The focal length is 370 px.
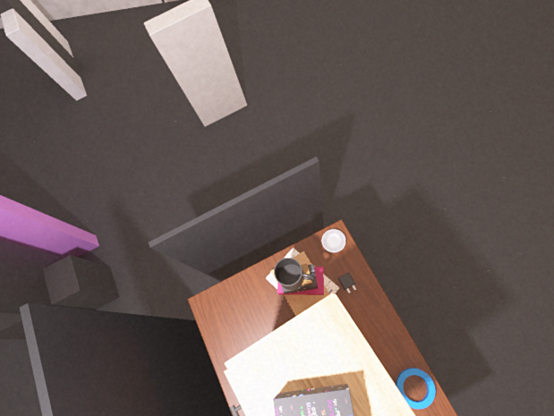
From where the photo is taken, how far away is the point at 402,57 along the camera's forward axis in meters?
2.52

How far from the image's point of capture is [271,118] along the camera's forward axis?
2.51 metres

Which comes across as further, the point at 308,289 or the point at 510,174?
the point at 510,174

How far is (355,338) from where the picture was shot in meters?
0.72

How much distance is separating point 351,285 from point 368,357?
0.55 m

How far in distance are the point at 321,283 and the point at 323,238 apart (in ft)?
0.59

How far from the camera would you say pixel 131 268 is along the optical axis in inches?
90.42

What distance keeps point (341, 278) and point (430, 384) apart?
407 mm

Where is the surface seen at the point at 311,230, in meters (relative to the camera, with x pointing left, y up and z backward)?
(-0.184, -0.121, -1.998)

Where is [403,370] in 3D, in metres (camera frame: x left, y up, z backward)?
(-0.397, -0.512, -1.160)

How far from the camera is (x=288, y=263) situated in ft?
3.69

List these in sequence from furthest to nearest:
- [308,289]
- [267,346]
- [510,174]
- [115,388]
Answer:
[510,174] > [308,289] > [115,388] > [267,346]

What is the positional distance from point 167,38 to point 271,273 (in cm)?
131.2

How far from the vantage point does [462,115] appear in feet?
7.62

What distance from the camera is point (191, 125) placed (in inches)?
101.49

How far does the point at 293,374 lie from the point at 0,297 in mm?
1507

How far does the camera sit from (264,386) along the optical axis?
713 mm

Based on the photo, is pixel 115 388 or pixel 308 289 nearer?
pixel 115 388

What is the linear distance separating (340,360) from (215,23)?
1.76 meters

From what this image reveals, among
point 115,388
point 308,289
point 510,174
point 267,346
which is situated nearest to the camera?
point 267,346

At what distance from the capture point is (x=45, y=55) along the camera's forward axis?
7.823 ft

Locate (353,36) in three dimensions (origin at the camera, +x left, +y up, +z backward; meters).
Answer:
(-0.543, 1.224, -2.635)

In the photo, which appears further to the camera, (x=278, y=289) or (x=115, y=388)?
(x=278, y=289)
